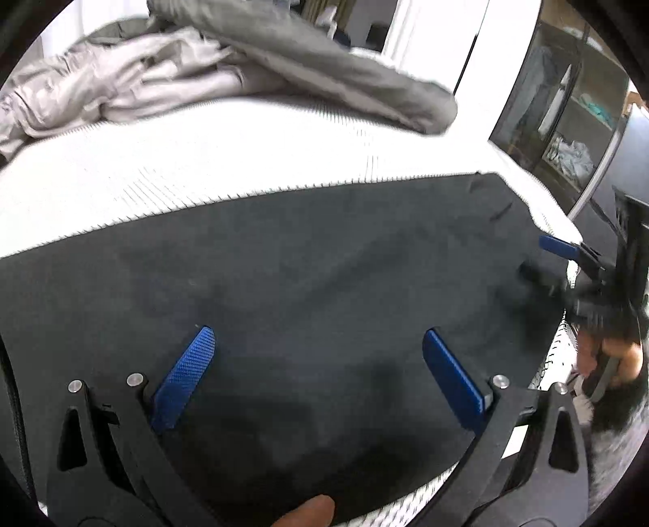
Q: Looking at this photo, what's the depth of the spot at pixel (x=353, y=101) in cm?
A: 47.1
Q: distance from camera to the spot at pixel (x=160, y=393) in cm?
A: 6.1
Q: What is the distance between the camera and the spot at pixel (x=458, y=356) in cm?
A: 8.3
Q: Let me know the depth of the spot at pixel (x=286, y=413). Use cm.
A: 12.1
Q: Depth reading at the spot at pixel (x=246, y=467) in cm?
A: 9.4
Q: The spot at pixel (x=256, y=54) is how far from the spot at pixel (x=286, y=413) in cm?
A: 63.5
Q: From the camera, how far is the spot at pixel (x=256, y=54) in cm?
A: 40.8
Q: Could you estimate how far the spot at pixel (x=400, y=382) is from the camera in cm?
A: 14.4
